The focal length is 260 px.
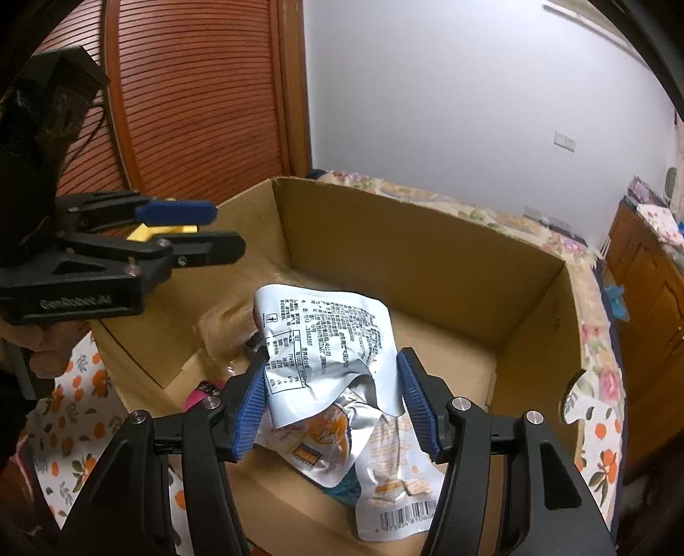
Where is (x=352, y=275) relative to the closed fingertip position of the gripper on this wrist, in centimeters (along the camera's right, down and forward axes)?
(1.7, -4.5, 15.7)

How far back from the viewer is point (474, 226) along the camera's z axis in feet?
0.60

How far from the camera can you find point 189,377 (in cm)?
22.1

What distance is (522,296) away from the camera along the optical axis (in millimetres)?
185

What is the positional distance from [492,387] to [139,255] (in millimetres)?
277

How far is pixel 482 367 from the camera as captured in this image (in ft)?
0.72

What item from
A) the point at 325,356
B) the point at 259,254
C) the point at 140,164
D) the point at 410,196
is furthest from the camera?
the point at 410,196

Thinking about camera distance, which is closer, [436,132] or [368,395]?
[368,395]

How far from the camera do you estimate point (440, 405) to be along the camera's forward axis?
0.07 metres

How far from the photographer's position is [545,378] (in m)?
0.12

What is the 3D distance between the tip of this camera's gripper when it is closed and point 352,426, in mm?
64

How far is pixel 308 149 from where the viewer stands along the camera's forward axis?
193.7cm

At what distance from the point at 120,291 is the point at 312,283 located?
249 mm

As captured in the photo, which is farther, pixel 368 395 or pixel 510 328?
pixel 510 328

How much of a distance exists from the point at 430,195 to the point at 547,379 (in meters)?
1.16

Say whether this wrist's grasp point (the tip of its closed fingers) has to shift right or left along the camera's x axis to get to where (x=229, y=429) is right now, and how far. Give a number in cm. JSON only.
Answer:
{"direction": "left", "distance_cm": 3.3}

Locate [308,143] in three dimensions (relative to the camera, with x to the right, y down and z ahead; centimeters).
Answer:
(-21.6, -114.0, 192.0)

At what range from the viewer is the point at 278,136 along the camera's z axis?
1.00 metres

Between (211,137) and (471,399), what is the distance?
96.9cm

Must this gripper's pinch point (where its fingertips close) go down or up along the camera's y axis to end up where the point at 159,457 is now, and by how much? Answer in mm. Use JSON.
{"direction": "down", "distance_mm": 17}

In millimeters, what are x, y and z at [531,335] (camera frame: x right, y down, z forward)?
(160, 42, 169)

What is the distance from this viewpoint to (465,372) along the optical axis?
218 mm

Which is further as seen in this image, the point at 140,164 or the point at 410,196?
the point at 410,196

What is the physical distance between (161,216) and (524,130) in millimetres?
1894

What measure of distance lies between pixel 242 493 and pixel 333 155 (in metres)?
2.20

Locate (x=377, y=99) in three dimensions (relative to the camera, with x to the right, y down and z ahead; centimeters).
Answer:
(29.7, -129.5, 151.1)

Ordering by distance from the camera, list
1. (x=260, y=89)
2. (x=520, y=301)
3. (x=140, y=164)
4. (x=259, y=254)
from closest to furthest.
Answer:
(x=520, y=301) → (x=259, y=254) → (x=140, y=164) → (x=260, y=89)
